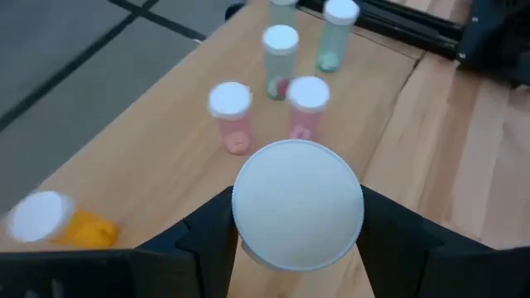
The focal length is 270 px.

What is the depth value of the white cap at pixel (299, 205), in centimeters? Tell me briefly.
That's 8.9 centimeters.
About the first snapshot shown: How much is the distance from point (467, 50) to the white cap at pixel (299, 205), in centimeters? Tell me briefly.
roughly 52.2 centimeters
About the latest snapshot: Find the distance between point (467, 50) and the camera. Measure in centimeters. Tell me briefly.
Close to 45.0 centimeters.
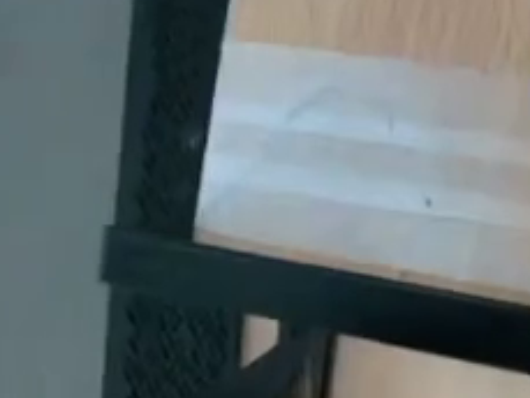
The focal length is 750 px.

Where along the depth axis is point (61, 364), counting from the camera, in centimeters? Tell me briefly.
Its depth is about 145.6 centimeters.
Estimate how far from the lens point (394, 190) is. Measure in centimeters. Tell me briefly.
Roughly 15.6 centimeters from the viewpoint.
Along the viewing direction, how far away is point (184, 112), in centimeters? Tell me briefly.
It's about 68.2 centimeters away.
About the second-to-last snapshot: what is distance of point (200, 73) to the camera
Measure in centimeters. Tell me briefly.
Somewhere near 26.1 centimeters.
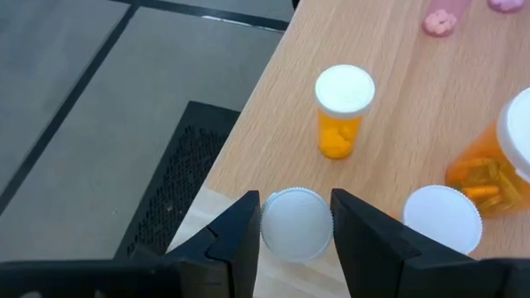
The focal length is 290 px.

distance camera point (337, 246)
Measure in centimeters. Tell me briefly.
Point (337, 246) sits about 9.7 centimeters away.
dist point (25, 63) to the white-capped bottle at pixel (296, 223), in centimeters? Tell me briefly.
The distance is about 229.1 centimeters.
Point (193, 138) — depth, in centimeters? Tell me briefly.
It's roughly 70.2 centimeters from the lens.
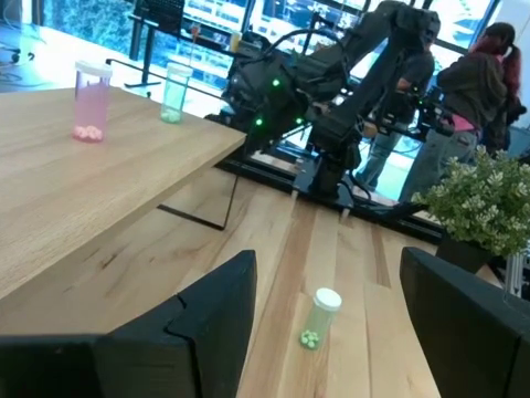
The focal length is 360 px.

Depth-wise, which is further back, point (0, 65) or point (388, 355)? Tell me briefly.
I think point (0, 65).
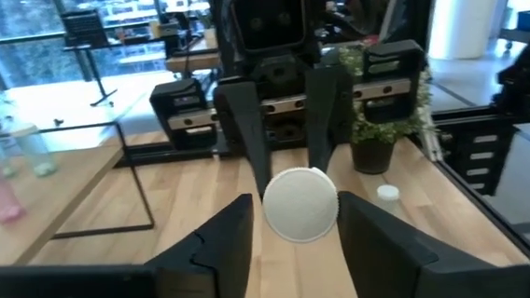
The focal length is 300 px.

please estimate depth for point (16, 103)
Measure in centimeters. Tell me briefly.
394.1 centimeters, roughly.
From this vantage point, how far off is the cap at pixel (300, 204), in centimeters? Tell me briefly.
Depth: 10.2 centimeters.
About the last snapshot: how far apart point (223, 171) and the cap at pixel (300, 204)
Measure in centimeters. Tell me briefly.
About 52.3 centimeters, straight-line.
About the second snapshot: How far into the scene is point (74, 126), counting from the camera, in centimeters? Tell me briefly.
About 144.6 centimeters from the camera.
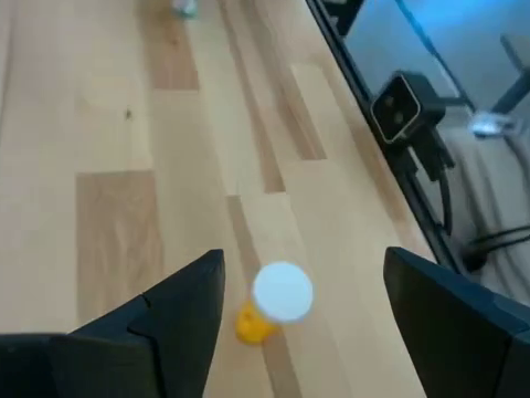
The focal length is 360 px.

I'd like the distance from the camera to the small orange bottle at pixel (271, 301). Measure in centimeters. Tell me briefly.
Somewhere near 14.8 centimeters.
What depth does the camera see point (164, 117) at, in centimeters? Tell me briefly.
Looks like 26.5 centimeters.
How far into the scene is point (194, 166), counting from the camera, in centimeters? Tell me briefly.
About 24.8 centimeters.
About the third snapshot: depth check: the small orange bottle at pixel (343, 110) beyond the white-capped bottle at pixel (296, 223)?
yes
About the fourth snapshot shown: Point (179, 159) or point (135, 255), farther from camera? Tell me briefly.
Looks like point (135, 255).
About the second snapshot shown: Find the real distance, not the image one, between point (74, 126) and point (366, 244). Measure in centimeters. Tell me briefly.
I'd say 134.4 centimeters.
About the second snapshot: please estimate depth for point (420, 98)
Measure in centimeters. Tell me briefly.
Roughly 15.5 centimeters from the viewpoint.
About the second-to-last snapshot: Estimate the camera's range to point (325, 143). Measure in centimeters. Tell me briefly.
17.1 centimeters.
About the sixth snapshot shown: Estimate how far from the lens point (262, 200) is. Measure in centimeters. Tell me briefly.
Roughly 24.7 centimeters.
